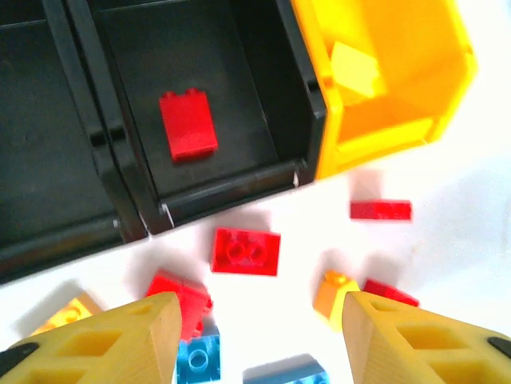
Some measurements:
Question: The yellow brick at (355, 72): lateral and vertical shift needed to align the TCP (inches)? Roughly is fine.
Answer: Right 3 inches and up 2 inches.

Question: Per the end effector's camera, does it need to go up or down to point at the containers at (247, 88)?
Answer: Up.

